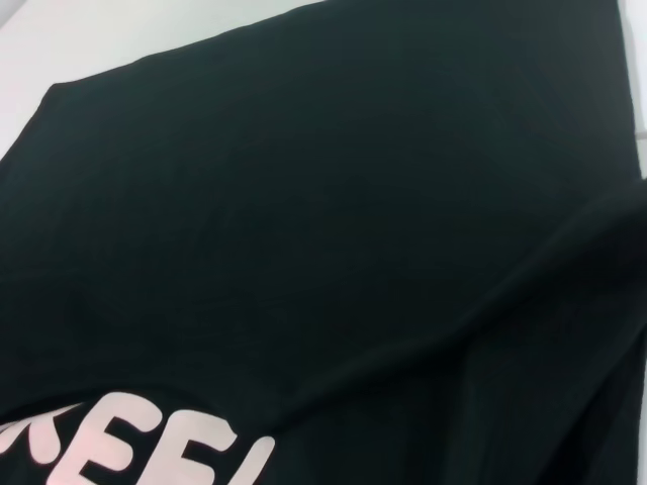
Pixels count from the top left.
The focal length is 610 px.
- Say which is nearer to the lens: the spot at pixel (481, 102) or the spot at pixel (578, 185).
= spot at pixel (578, 185)
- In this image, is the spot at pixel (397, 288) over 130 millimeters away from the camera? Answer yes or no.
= Yes
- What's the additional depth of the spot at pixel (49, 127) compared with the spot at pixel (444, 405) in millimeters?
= 318
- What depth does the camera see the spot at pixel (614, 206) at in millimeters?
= 273
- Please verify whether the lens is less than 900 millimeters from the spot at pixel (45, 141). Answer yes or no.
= Yes
